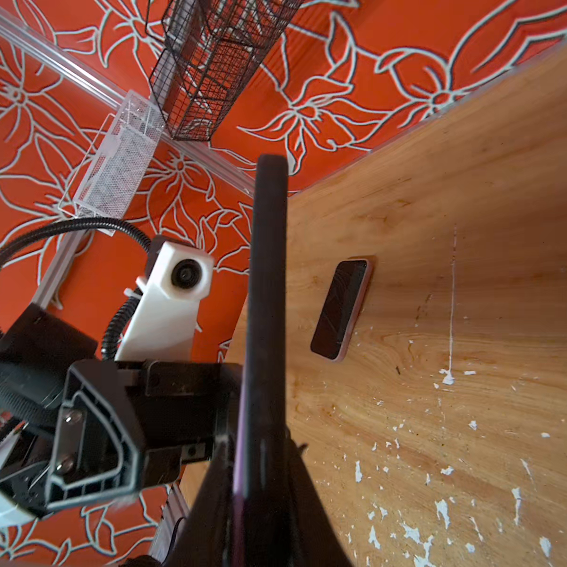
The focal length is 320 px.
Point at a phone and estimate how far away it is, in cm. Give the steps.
Position in the image: (354, 270)
Edges: (325, 357), (358, 258)
Apparent size = √((358 − 325)² + (357 − 258)²) = 104 px
Physical size ≈ 14.9 cm
Distance from the camera = focal length × physical size / apparent size = 320 × 14.9 / 104 = 45.8 cm
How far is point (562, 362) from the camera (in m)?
0.244
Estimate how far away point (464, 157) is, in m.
0.407
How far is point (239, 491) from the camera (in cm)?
6.7
